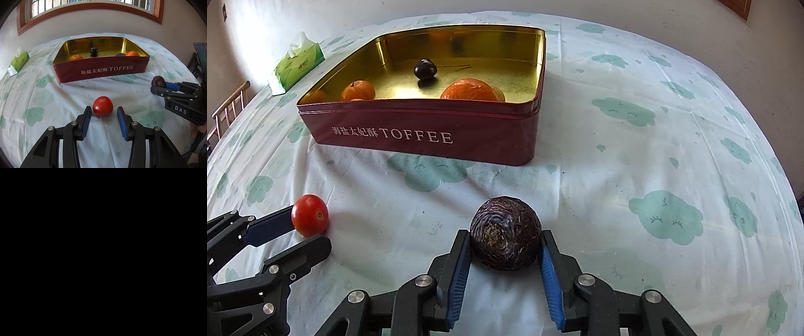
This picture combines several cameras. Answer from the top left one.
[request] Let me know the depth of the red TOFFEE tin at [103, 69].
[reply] about 7 inches
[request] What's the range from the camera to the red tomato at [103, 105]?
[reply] about 4 inches
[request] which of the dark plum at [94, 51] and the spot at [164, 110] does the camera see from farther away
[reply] the dark plum at [94, 51]
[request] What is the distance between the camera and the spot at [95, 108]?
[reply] about 4 inches
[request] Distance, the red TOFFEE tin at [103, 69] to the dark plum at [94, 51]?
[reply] about 4 inches
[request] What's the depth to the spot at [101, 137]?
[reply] about 4 inches
